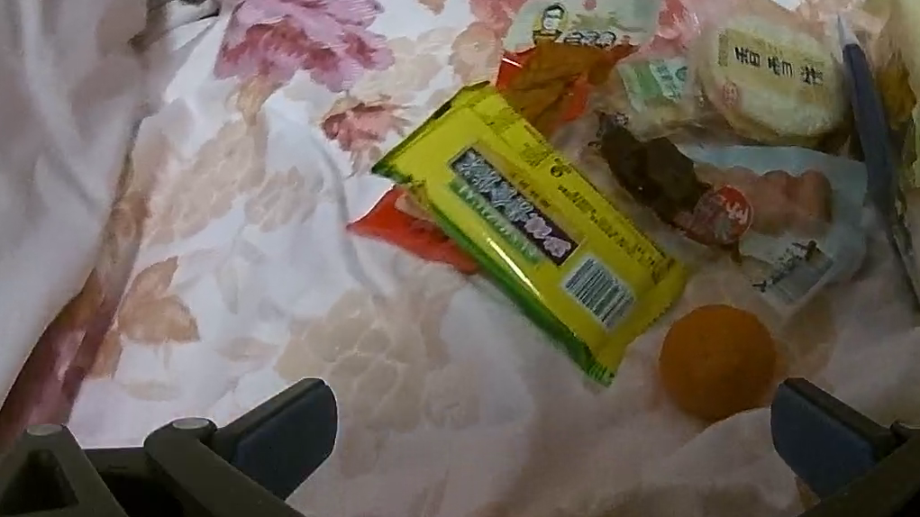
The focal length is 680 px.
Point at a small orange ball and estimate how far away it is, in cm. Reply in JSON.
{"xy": [715, 361], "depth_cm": 20.4}
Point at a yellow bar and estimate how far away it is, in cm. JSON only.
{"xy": [538, 224], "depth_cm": 23.2}
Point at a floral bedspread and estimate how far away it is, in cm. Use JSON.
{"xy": [204, 287], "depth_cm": 25.9}
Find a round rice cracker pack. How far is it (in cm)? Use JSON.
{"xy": [772, 76], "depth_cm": 28.3}
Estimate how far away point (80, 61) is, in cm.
25.8
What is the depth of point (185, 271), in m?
0.27
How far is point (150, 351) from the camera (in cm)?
23.0
